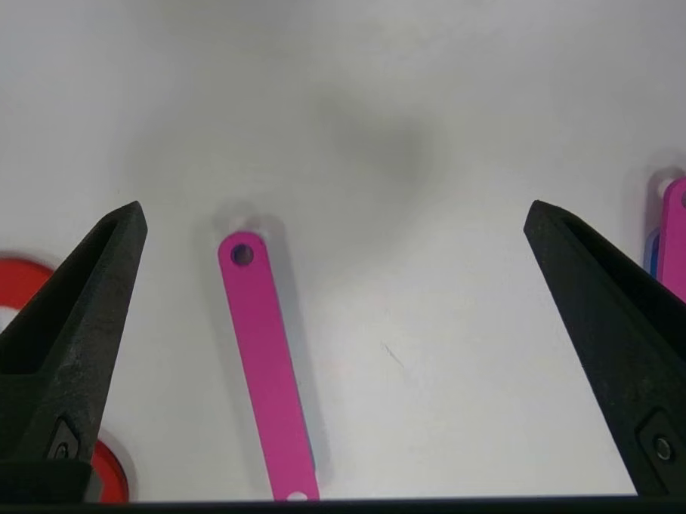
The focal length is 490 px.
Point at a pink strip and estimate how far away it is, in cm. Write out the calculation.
Pixel: (248, 278)
Edge pixels: (244, 373), (291, 362)
Size in pixels = √((291 - 244)² + (373 - 362)²) = 48 px
True size ≈ 2.0 cm
Distance from the camera = focal length · true size / size in pixels = 490 · 2.0 / 48 = 20.4 cm
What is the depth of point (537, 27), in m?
0.201
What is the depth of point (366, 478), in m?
0.227
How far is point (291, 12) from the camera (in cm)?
19.8
